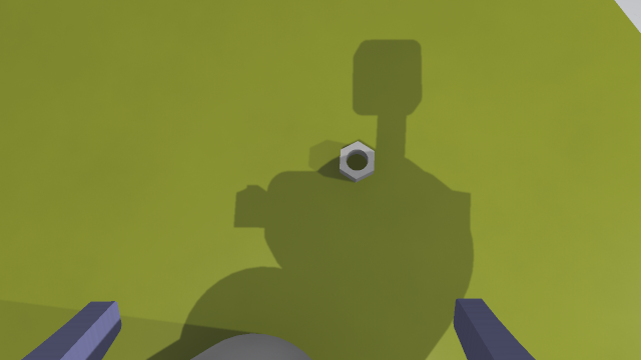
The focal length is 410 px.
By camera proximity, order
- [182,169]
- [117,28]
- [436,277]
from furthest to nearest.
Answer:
[117,28] > [182,169] > [436,277]

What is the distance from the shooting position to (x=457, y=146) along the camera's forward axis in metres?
0.24

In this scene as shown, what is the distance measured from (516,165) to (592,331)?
9.5cm

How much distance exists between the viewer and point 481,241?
225 millimetres

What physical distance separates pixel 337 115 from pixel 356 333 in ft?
0.41

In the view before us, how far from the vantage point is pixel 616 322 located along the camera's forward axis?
0.696 ft

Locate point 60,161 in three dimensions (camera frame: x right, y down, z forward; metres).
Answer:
(-0.161, -0.011, 0.251)

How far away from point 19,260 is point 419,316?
0.768ft

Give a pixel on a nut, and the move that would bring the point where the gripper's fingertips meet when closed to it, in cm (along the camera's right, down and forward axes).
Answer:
(361, 151), offset (3.2, -5.0, 13.0)

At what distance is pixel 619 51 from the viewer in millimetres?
242

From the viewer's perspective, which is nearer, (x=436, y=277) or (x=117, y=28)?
(x=436, y=277)

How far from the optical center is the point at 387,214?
23.1 cm

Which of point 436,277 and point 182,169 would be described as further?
point 182,169

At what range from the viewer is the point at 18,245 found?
24.2 cm

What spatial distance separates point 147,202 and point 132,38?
110 mm

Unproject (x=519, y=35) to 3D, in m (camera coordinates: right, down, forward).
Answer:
(0.122, -0.089, 0.248)

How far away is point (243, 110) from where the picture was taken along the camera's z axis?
250 millimetres

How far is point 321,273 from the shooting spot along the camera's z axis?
227 mm
